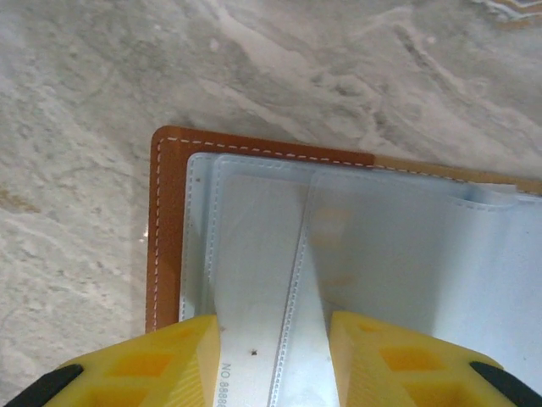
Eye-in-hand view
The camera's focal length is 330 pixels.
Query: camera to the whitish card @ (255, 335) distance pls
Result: Depth: 0.10 m.
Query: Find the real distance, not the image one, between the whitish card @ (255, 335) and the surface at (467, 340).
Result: Somewhere around 0.06 m.
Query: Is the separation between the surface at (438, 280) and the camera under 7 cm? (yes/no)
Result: no
